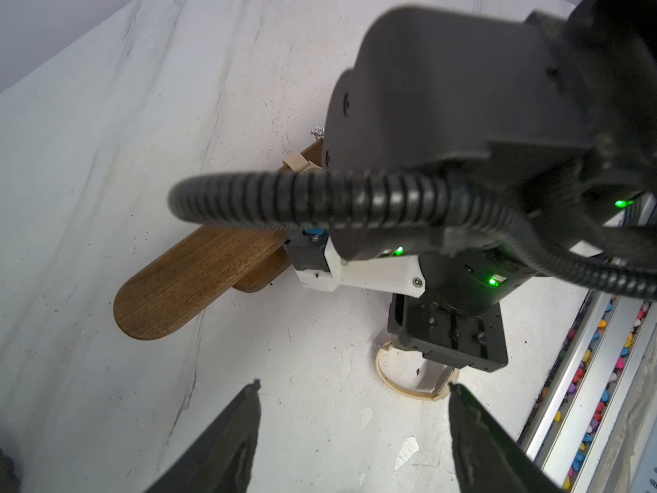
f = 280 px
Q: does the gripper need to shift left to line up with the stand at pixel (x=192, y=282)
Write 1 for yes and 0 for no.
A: 1
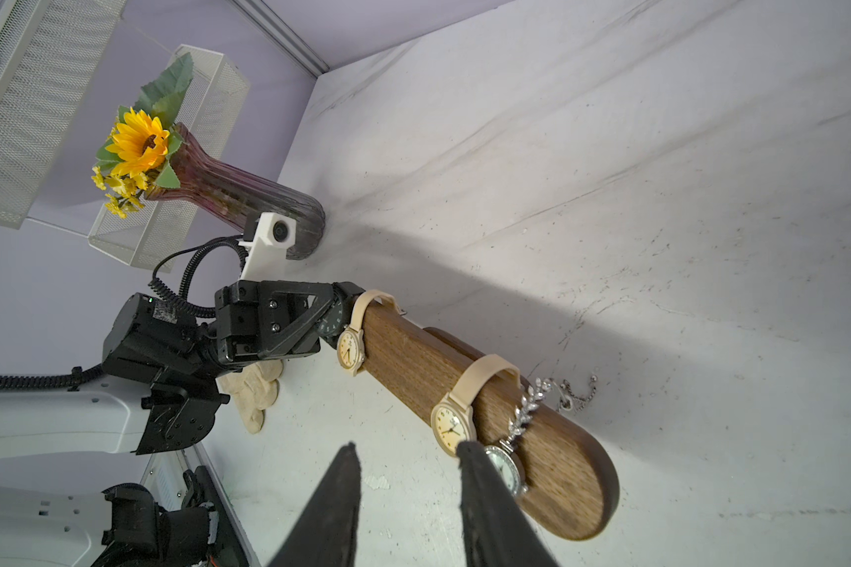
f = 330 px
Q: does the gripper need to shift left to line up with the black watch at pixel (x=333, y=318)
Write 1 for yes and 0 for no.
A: 1
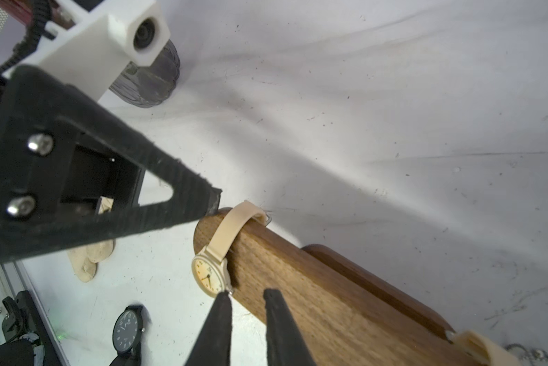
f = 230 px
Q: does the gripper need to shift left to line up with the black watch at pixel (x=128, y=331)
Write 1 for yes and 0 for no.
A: 1
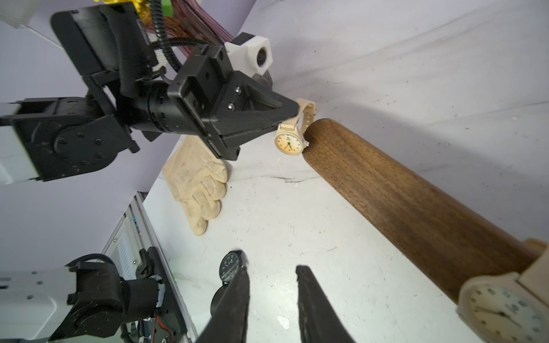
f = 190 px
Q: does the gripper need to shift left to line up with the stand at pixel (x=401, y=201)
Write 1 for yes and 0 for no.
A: 0
